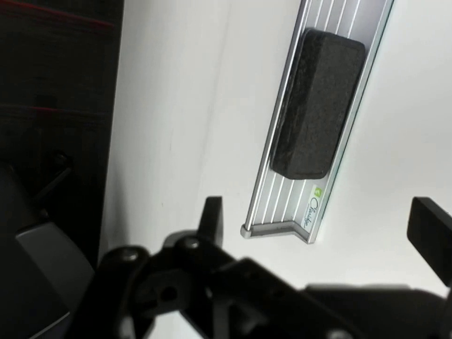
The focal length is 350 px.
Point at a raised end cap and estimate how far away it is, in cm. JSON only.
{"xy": [276, 230], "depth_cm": 35.4}
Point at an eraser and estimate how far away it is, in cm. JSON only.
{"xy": [318, 104], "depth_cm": 28.0}
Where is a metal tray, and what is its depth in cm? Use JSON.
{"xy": [283, 202], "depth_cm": 34.7}
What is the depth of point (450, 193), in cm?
25.1
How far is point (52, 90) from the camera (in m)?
1.097
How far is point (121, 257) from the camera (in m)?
0.104
